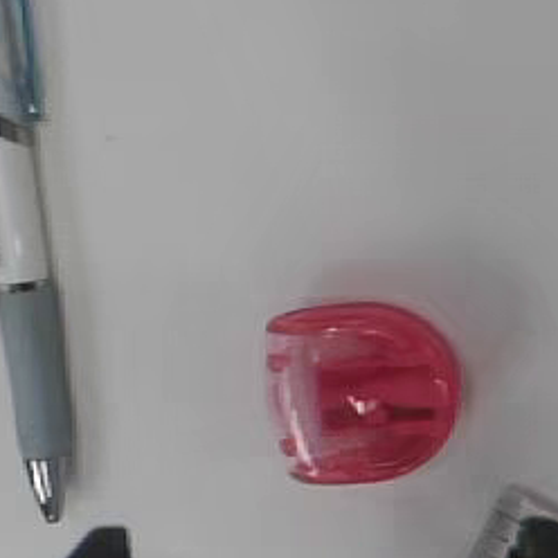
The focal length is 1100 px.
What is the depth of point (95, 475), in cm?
25.7
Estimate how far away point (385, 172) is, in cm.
23.4
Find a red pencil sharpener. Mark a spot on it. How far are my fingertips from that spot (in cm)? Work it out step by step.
Where the fingertips would meet: at (315, 555), depth ~ 12.1 cm
Red pencil sharpener: at (363, 376), depth ~ 22.5 cm
Forward = object depth - fingertip depth = 22.5 - 12.1 = 10.4 cm
Right of the fingertips ~ 0.9 cm
Down from the fingertips ~ -1.5 cm
Distance = sqrt(forward**2 + right**2 + down**2) = sqrt(10.4**2 + 0.9**2 + (-1.5)**2) = 10.5 cm
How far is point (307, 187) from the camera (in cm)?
23.7
